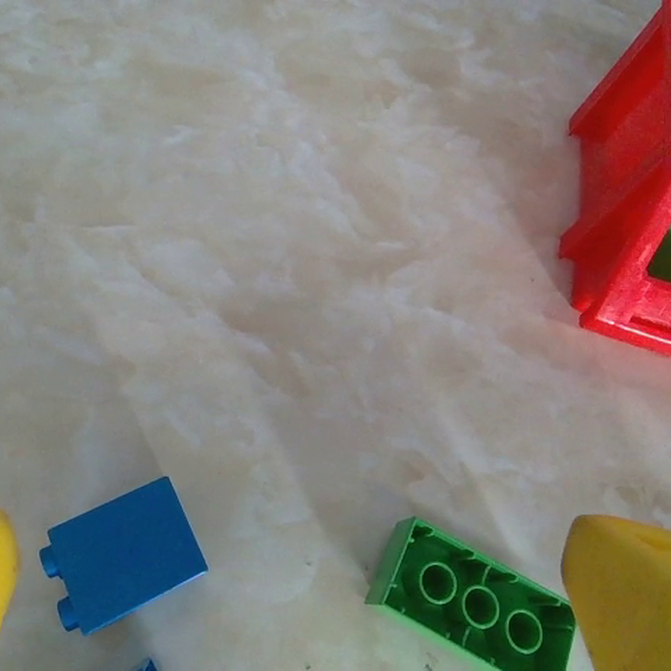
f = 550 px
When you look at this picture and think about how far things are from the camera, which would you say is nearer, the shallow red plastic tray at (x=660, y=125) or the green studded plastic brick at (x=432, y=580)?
the green studded plastic brick
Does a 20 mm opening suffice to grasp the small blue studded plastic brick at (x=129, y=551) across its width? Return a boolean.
false
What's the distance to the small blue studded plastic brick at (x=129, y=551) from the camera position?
162 mm
